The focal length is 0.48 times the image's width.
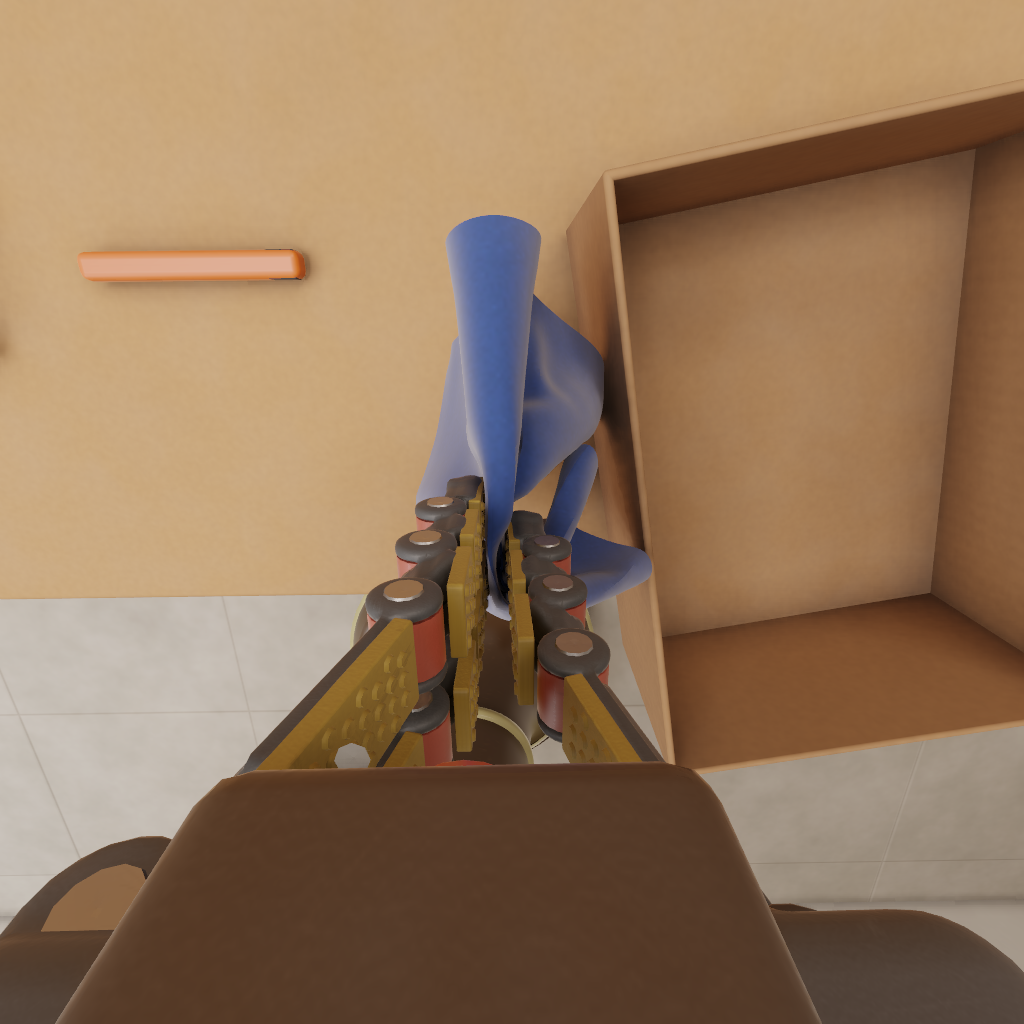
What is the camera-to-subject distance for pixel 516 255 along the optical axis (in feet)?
0.51

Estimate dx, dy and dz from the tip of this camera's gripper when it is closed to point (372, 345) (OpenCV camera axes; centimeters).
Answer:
(-8.5, -12.2, 16.4)

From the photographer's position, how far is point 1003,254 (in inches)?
11.40

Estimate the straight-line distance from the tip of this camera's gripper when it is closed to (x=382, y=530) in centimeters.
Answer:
22.7

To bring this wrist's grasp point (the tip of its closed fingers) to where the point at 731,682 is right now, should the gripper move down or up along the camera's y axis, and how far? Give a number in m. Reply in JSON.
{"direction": "down", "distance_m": 0.100}

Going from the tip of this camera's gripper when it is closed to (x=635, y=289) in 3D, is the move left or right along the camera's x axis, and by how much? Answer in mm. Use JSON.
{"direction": "right", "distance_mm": 81}

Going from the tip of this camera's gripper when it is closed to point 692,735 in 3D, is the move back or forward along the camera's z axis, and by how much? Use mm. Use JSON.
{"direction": "forward", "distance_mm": 144}

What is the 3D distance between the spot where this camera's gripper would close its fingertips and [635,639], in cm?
19.5

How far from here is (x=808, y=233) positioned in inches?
12.15

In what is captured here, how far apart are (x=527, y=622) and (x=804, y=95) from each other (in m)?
0.35

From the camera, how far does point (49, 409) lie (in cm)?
34.5

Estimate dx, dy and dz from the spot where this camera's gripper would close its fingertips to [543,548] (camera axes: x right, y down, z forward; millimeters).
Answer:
(14, -4, -18)

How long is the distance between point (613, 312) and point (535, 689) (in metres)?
0.86

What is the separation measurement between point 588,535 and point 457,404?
0.288 ft

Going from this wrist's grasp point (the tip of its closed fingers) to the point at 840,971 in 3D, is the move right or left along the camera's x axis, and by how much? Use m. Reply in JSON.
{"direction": "right", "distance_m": 0.030}

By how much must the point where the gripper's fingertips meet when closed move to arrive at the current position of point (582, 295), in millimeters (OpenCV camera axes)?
(45, -136, 122)

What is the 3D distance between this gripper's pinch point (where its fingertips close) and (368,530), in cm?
23.1

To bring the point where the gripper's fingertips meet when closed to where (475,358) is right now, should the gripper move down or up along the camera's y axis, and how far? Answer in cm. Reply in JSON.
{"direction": "up", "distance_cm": 6.0}

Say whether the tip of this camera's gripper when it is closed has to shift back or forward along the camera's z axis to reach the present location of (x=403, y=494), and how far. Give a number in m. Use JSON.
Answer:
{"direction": "forward", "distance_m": 0.199}

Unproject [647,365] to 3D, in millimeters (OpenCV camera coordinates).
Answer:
(88, -95, 334)
